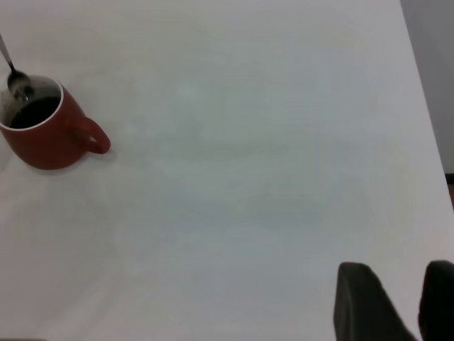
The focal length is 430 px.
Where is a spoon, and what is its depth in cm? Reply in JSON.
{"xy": [19, 84], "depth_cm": 52.7}
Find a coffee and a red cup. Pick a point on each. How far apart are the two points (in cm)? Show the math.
Coffee: pixel (37, 111), depth ~ 55.6 cm
Red cup: pixel (54, 143), depth ~ 51.7 cm
Offset in the image plane ~ 5.7 cm
Depth offset = 55.6 - 51.7 = 3.9 cm
Total distance = sqrt(offset in the image plane**2 + depth offset**2) = sqrt(5.7**2 + 3.9**2) = 6.9 cm
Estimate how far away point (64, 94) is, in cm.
50.6
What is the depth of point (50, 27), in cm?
68.5
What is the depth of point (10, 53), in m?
0.656
